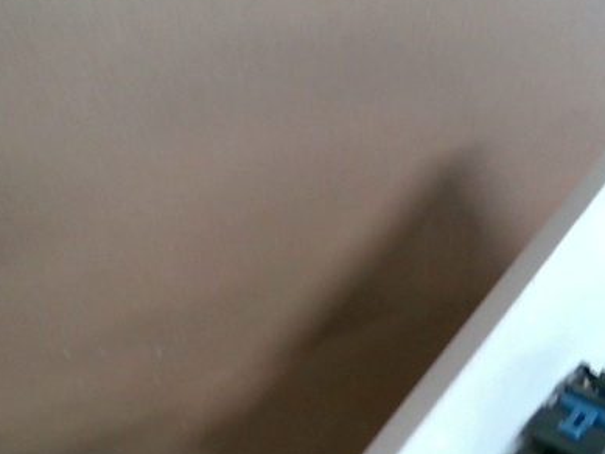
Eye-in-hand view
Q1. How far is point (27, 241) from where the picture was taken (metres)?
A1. about 0.20 m

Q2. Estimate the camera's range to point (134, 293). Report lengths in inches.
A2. about 9 in

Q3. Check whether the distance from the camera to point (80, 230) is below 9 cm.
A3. no

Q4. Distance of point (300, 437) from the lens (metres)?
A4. about 0.28 m

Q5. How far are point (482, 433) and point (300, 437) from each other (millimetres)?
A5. about 95 mm

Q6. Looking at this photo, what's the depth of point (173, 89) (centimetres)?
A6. about 22 cm

